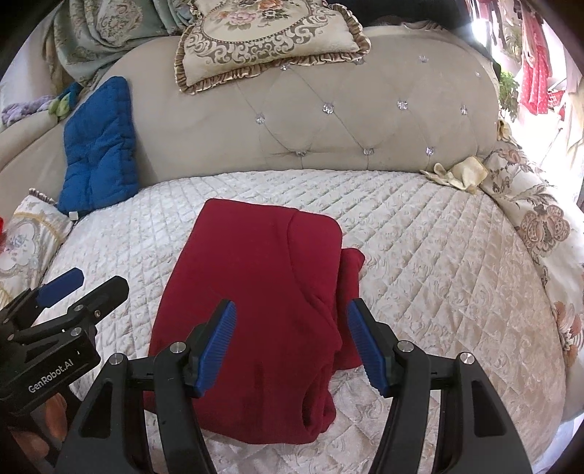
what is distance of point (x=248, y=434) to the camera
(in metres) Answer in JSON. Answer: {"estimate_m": 0.103}
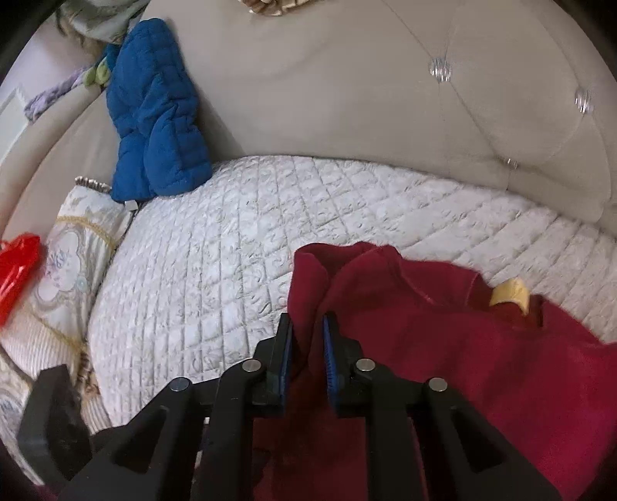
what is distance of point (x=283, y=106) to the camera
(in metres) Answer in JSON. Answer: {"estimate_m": 0.310}
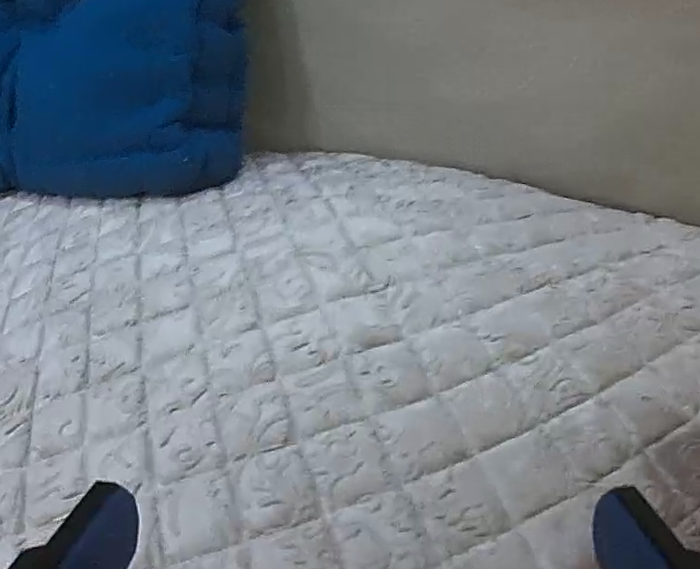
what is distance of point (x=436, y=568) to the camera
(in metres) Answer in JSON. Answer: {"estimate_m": 0.175}
